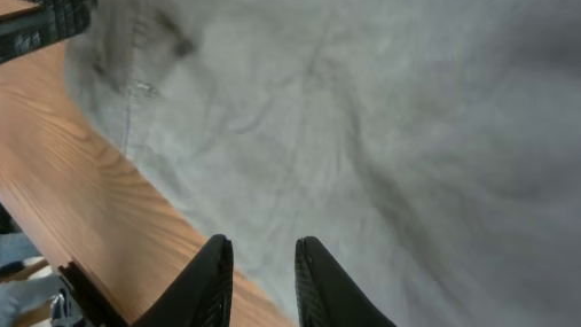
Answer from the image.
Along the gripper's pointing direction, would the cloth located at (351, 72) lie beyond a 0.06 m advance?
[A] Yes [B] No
[A]
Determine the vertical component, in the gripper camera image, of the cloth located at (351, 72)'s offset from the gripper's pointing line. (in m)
0.014 m up
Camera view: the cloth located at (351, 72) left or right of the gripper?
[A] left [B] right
[B]
